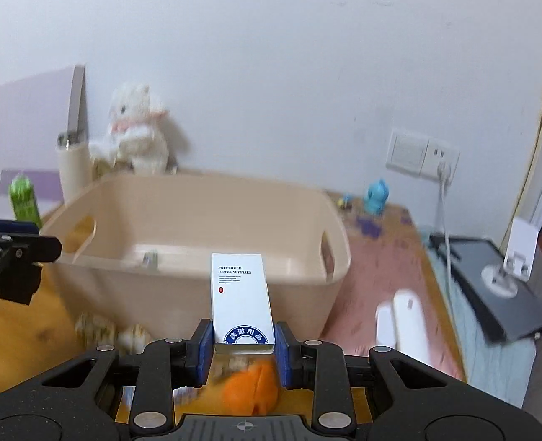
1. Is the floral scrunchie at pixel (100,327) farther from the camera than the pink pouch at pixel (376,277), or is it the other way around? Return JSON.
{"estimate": "pink pouch"}
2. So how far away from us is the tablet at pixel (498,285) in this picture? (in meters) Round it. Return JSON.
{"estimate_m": 0.51}
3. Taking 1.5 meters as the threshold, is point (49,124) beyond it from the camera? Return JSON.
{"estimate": false}
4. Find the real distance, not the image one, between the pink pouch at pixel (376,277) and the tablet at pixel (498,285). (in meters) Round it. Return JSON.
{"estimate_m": 0.41}
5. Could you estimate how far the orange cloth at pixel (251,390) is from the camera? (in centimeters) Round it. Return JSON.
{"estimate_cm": 24}
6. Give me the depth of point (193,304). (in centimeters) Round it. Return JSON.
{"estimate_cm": 24}
